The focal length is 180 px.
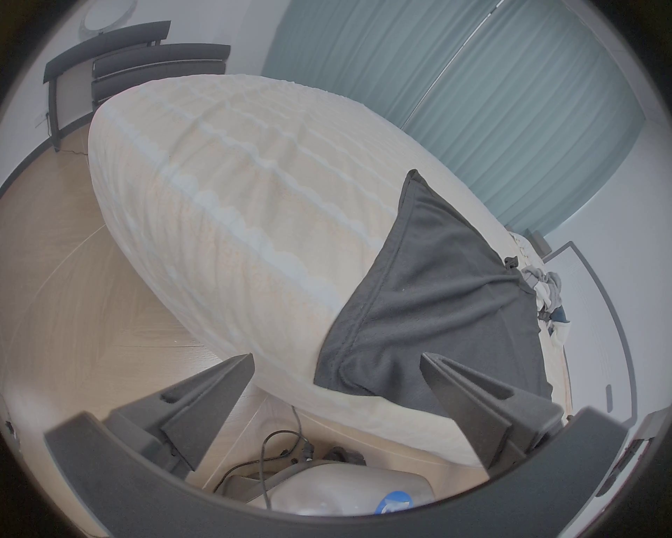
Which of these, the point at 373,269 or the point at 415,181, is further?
the point at 415,181

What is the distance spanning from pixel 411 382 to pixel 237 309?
135 millimetres

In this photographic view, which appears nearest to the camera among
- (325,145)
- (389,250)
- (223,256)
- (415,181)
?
(223,256)

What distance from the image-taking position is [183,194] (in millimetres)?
110

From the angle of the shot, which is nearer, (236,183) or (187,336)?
(236,183)

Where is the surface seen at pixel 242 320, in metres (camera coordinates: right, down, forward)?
(-0.066, 0.036, 0.118)

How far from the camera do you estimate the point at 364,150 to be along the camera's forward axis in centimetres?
31.4

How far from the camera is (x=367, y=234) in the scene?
17.1 centimetres

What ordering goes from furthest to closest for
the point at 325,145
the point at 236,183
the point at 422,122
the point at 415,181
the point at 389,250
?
the point at 422,122 → the point at 415,181 → the point at 325,145 → the point at 389,250 → the point at 236,183

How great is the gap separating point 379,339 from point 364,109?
4.006 ft

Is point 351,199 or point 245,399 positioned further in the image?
point 245,399

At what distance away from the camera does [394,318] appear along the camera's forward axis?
0.133 meters

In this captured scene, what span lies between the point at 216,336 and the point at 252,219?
5.60 inches

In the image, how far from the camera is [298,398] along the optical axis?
6.46 inches

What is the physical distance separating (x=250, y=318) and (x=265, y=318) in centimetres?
1.2

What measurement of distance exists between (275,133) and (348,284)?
0.222 metres

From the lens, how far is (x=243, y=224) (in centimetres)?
12.0

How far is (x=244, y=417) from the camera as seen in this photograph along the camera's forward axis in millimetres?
334

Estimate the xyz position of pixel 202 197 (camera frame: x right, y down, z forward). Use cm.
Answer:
(-10.2, -5.5, 11.5)

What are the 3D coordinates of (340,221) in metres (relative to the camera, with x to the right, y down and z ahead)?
(0.005, -0.043, 0.163)

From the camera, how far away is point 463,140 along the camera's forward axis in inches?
41.76

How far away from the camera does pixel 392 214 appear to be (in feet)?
0.714

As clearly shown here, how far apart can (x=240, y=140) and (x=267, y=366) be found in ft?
0.770
